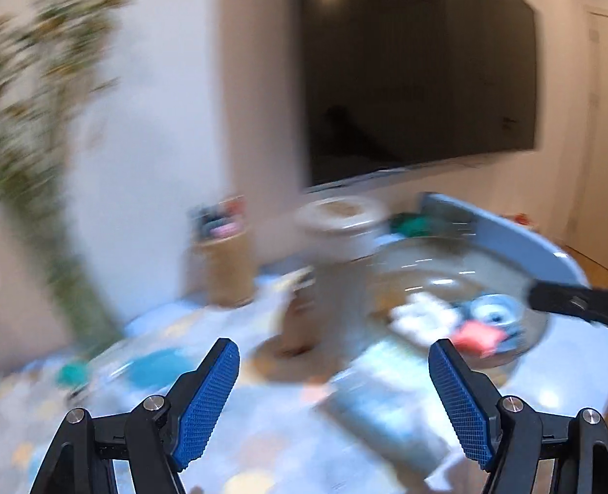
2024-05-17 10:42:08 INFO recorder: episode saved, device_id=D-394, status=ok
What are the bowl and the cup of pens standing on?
A table with a pale, patterned top
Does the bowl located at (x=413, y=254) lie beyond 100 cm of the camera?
no
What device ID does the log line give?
D-394
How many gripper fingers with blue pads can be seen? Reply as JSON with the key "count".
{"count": 2}
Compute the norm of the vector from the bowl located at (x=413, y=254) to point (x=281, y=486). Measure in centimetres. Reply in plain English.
The 3D distance between the bowl located at (x=413, y=254) and point (x=281, y=486) comes to 39.9 cm.
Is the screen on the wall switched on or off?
Off
